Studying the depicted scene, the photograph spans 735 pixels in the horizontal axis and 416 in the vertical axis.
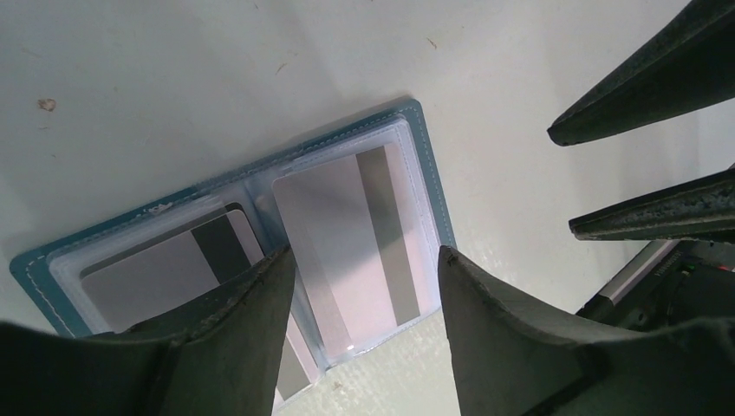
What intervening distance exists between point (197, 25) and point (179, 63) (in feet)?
0.05

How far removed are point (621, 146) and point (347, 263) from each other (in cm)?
20.6

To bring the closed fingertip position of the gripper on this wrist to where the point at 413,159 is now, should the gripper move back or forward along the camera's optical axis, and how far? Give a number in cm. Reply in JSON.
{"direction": "forward", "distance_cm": 2.2}

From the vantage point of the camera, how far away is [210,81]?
0.429 feet

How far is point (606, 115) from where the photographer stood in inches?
4.02

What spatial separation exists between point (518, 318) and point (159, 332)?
70 mm

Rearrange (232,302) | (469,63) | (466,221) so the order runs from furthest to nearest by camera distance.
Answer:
(466,221) > (469,63) > (232,302)

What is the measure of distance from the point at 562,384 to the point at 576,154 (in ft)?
0.68

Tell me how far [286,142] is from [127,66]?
2.24 inches

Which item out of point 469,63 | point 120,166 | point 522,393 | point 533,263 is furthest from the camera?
point 533,263

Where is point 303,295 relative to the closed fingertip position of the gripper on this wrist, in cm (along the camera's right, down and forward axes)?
(-2.6, 1.9, 0.9)

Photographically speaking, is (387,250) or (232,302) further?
(387,250)

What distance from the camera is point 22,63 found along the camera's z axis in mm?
109

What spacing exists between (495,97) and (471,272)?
115 millimetres

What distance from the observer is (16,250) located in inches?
4.62

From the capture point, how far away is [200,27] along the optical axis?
0.13 m

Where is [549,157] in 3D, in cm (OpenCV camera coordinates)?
(10.5, -3.0, 21.6)

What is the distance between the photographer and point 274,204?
14.7cm

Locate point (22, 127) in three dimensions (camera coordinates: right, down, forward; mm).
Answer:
(-105, -25, 111)

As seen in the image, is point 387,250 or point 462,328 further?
point 387,250

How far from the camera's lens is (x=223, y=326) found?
76mm

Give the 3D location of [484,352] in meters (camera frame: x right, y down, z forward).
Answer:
(0.027, 0.034, 0.088)

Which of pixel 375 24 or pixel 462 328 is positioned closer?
pixel 462 328

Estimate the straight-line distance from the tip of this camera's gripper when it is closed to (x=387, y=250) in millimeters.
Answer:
25

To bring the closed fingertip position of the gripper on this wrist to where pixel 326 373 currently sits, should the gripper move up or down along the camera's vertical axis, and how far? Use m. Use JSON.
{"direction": "down", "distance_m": 0.061}

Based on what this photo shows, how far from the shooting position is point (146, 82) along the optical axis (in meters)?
0.12

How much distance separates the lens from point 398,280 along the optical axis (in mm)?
179
